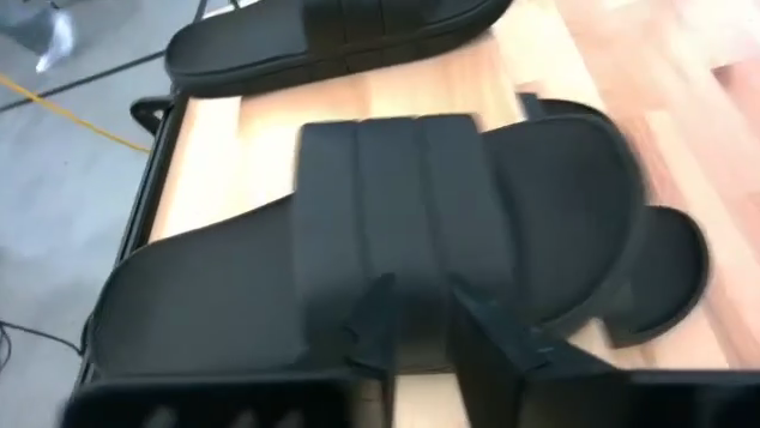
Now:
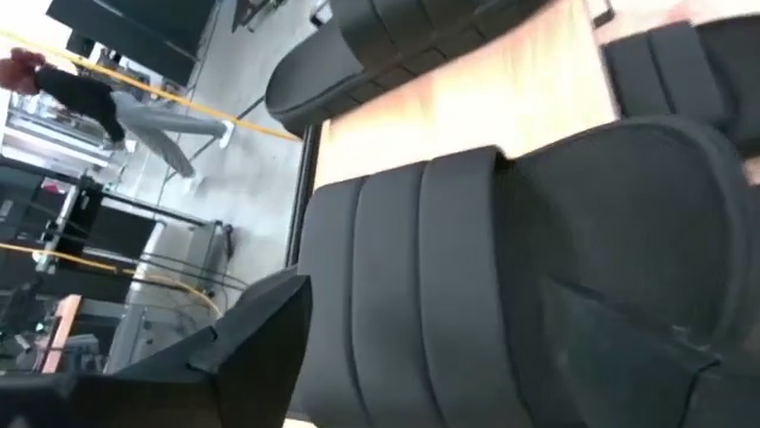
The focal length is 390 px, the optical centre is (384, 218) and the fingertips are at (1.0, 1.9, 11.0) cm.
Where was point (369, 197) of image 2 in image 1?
[369, 139]
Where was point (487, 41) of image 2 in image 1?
[421, 59]
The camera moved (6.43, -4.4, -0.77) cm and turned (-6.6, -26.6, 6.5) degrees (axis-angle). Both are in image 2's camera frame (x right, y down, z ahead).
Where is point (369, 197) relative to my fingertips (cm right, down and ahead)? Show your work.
Match in image 1: (369, 139)
Lens distortion: small
With the camera's turn undone = (369, 139) rotated by (6.6, 26.6, -6.5) degrees = (550, 72)
Parallax in x = 550 - 369 = 181 px
Pixels from centre = 550 - 384 = 166 px
Depth = (focal length × move right - pixels from centre × move ahead) / parallax = (390 × 6.43 - 166 × (-0.77)) / 181 = (2507.7 - (-127.82)) / 181 = 2635.52 / 181 = 14.6 cm
Right of the camera = (x - centre x) × depth / focal length = (369 - 384) × 14.6 / 390 = -0.6 cm
Down from the camera = (y - centre y) × depth / focal length = (197 - 218) × 14.6 / 390 = -0.8 cm
From the fingertips = (right, down, depth) - fingertips = (-0.6, -0.8, 14.6) - (1.0, 1.9, 11.0) = (-1.6, -2.7, 3.6) cm
Would the fingertips close on that exact spot? no
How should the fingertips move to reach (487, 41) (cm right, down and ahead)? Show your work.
Match in image 1: (421, 59)
Lens distortion: small
With the camera's turn undone = (421, 59) rotated by (6.6, 26.6, -6.5) degrees = (609, -45)
Parallax in x = 609 - 487 = 122 px
Pixels from centre = 609 - 384 = 225 px
Depth = (focal length × move right - pixels from centre × move ahead) / parallax = (390 × 6.43 - 225 × (-0.77)) / 122 = (2507.7 - (-173.25)) / 122 = 2680.95 / 122 = 22.0 cm
Right of the camera = (x - centre x) × depth / focal length = (487 - 384) × 22.0 / 390 = 5.8 cm
Down from the camera = (y - centre y) × depth / focal length = (41 - 218) × 22.0 / 390 = -10.0 cm
From the fingertips = (right, down, depth) - fingertips = (5.8, -10.0, 22.0) - (1.0, 1.9, 11.0) = (4.8, -11.9, 11.0) cm
Would the fingertips close on that exact spot? no
